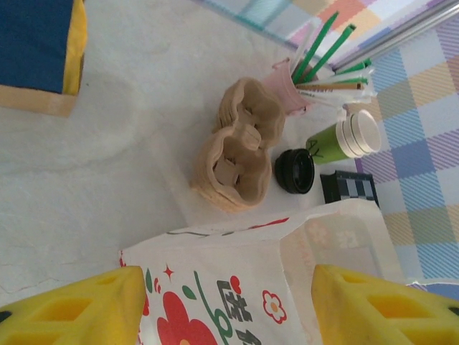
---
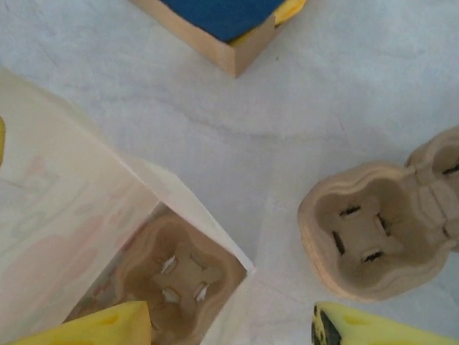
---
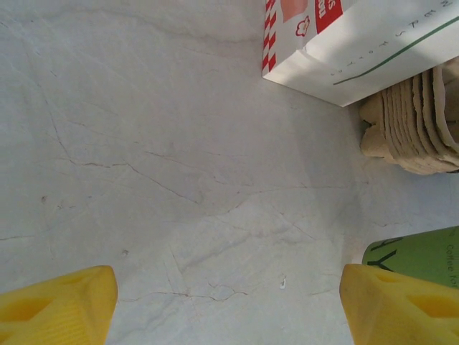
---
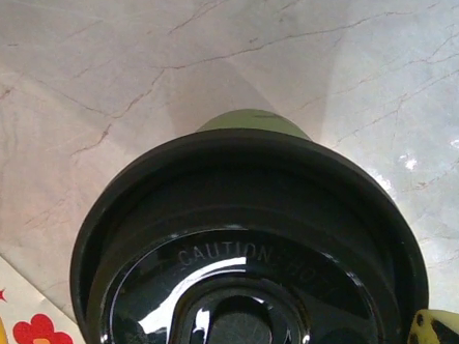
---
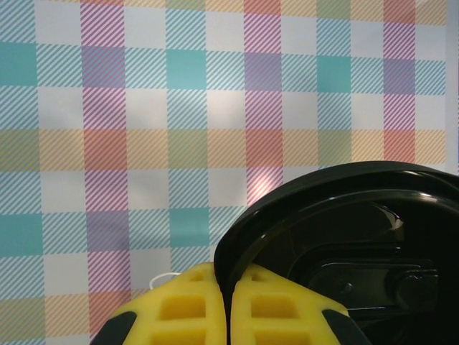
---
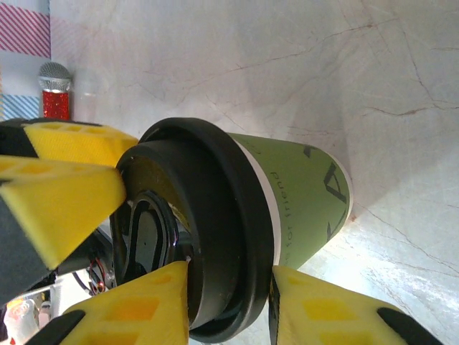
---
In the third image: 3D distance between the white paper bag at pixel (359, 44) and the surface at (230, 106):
11 cm
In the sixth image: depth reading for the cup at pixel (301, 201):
12 cm
